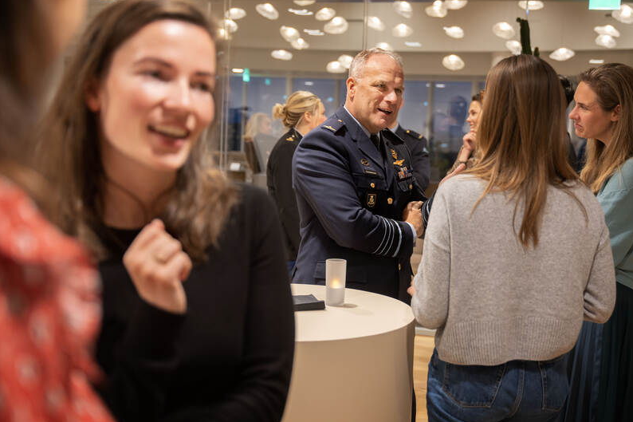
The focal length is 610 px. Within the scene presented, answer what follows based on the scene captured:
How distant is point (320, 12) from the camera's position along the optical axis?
17.5 ft

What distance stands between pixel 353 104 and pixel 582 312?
127cm

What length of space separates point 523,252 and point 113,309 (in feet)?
3.28

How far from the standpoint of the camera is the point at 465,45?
5139 millimetres

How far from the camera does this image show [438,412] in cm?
161

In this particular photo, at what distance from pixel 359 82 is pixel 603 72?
1.02 meters

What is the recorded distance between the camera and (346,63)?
5.35m

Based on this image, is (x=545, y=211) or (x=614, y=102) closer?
(x=545, y=211)

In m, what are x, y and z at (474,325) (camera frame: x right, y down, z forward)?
(0.39, 0.28, 1.52)

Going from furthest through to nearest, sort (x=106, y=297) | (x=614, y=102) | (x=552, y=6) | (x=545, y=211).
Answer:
(x=552, y=6), (x=614, y=102), (x=545, y=211), (x=106, y=297)

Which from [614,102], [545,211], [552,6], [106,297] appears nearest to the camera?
[106,297]

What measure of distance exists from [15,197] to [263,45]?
5323mm

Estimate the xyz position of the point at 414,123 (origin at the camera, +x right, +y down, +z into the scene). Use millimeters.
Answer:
(878, -782, 5458)

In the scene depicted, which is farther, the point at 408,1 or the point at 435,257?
the point at 408,1

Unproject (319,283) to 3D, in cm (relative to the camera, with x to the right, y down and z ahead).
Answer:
(1, 29, 240)

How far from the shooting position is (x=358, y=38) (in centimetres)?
528

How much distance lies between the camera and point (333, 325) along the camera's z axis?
176 centimetres

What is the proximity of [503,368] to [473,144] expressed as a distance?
2.03 meters

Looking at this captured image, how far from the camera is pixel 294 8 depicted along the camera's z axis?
542 centimetres

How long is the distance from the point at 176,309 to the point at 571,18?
5045mm

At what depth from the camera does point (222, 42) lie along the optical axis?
1.07 meters

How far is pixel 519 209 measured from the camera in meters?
1.50

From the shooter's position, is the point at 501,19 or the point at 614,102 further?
the point at 501,19
